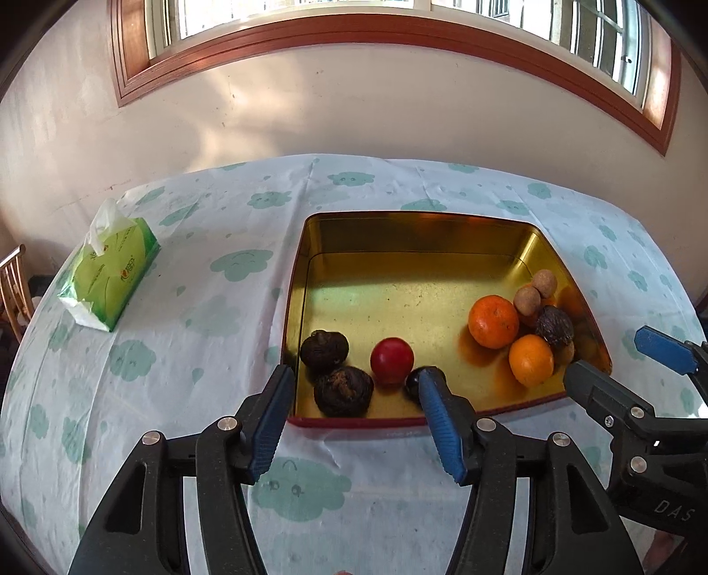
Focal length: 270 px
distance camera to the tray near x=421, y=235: 25.3cm
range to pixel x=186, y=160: 54.2cm
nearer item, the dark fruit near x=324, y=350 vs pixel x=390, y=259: the dark fruit near x=324, y=350
